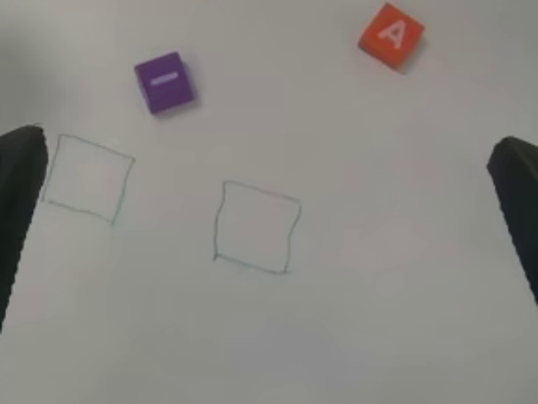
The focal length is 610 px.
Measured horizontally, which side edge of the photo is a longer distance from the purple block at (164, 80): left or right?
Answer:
Right.
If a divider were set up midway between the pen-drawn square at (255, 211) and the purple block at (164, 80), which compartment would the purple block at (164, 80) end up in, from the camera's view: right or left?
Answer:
Left.
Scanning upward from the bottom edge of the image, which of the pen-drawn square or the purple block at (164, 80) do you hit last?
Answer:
The purple block.
